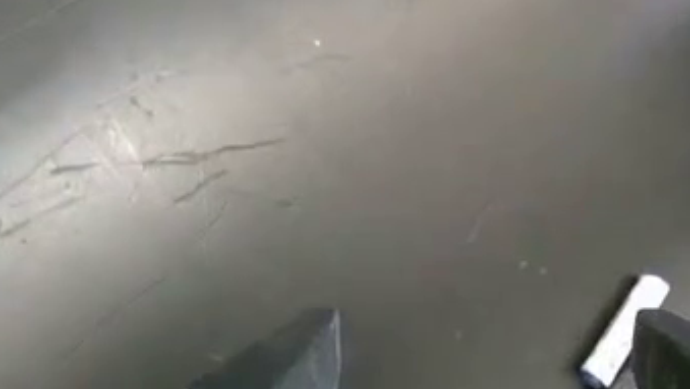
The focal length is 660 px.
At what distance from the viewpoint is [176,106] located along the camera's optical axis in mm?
192

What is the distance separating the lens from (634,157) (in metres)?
0.222

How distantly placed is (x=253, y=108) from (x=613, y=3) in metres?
0.136

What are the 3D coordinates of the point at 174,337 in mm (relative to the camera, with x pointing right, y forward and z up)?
(-45, 179, -38)

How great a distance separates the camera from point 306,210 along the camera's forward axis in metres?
0.193

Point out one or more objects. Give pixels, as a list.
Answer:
- batteries (621, 385)

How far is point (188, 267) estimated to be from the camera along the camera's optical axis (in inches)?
7.16

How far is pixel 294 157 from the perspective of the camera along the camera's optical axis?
19.5cm

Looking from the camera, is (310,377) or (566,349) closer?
(310,377)

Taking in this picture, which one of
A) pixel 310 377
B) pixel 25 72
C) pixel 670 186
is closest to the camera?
pixel 310 377

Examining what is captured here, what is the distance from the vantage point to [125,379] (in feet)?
0.573

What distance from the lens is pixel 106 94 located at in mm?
189

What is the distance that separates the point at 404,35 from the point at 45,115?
4.14 inches

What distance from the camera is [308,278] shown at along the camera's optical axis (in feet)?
0.624

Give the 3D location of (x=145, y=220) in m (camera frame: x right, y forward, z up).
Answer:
(-0.052, 0.183, -0.007)

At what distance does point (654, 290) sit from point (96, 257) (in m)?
0.172

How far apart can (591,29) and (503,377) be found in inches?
4.94

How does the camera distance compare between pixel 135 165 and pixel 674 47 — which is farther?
pixel 674 47
